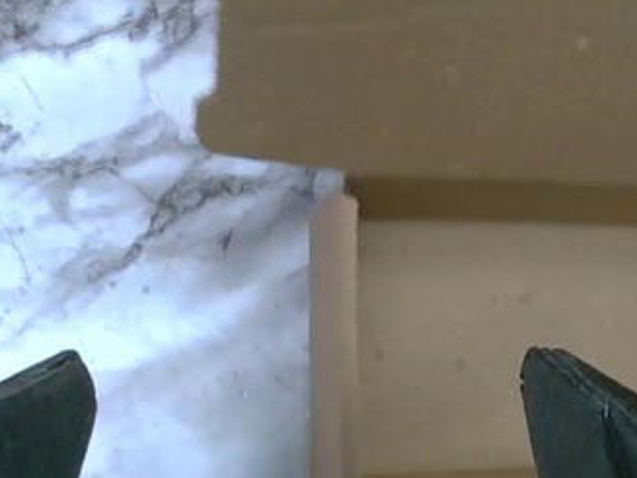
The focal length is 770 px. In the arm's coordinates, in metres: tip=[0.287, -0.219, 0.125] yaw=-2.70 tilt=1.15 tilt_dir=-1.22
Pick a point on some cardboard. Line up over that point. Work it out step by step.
Cardboard: at (612, 51)
Going straight down, the gripper lands at: (252, 414)
Offset right in the image ≈ 0.073 m
Offset up in the image ≈ 0.078 m
Image right, in the arm's axes = (cos(yaw), sin(yaw)) = (cos(-2.70), sin(-2.70)) = (-0.904, -0.427)
Image up, in the arm's axes = (-sin(yaw), cos(yaw)) = (0.427, -0.904)
Move = offset right × image right + offset up × image up = 0.073 × (-0.904, -0.427) + 0.078 × (0.427, -0.904) = (-0.033, -0.102) m
Target = tip + move = (0.287, -0.219) + (-0.033, -0.102) = (0.254, -0.321) m
Distance to move = √((-0.033)² + (-0.102)²) = 0.107 m
Lined up before moving (within 0.02 m)? 0.107 ≥ 0.02, so no
